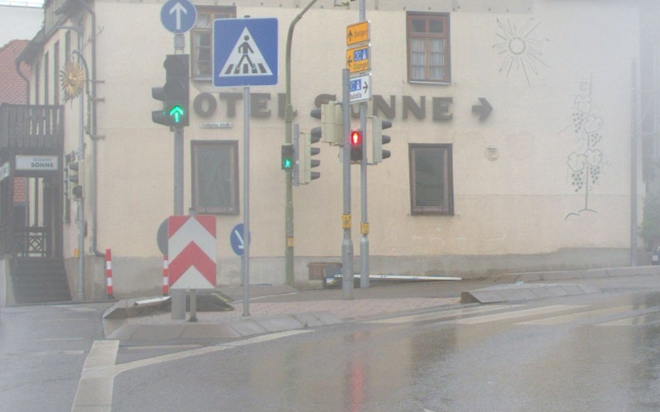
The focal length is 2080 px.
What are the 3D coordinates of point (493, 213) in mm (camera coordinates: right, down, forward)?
(3806, 181, 48183)

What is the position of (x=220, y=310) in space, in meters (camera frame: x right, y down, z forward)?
(-1.38, 1.31, 26.36)

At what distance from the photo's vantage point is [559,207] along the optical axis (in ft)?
159

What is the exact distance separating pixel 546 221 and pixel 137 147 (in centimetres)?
971

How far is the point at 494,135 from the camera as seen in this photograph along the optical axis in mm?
48344

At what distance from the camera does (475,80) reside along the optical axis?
4831 centimetres

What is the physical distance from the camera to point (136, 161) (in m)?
46.4

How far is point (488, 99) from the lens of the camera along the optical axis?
159 ft

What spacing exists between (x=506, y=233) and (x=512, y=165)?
5.16 feet

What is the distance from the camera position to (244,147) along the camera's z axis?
47048mm

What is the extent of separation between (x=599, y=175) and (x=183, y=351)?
30935 millimetres

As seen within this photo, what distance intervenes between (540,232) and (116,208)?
9.88 metres

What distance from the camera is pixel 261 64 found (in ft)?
73.7

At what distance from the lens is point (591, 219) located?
4884cm

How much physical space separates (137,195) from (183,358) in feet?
93.7

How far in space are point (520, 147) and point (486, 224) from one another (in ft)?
6.55

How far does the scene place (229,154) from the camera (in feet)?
154

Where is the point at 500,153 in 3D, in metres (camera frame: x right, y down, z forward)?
(3.98, -1.22, 48.35)
